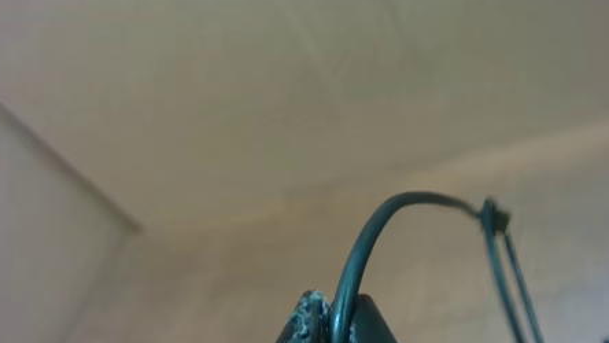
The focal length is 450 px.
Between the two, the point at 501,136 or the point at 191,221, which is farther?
the point at 191,221

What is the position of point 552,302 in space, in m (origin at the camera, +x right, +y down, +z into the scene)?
(0.274, 0.145, 0.473)

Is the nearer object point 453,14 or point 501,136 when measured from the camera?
point 453,14

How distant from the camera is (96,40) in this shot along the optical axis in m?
0.761

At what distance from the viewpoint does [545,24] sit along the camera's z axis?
1.722ft

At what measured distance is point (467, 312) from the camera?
52.5 centimetres

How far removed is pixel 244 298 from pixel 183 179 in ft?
1.030

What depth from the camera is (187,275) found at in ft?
3.046

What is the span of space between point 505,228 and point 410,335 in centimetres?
18.6

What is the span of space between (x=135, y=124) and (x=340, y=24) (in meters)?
0.476

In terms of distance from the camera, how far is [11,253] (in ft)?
3.301

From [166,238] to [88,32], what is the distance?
50.8 cm

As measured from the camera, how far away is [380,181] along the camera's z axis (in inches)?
30.85

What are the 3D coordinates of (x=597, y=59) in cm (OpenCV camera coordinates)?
(38.0, -14.5, 53.4)

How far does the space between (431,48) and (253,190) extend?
0.478 meters

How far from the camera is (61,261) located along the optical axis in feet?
3.542

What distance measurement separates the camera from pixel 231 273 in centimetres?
84.7

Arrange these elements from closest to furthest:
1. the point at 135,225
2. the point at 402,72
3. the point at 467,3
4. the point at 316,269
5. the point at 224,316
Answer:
the point at 467,3
the point at 402,72
the point at 316,269
the point at 224,316
the point at 135,225

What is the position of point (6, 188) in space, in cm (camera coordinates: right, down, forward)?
(-63.8, 3.5, 102.0)

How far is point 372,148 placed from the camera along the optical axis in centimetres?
75.5

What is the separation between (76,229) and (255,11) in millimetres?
770

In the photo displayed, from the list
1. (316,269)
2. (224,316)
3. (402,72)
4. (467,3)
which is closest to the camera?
(467,3)
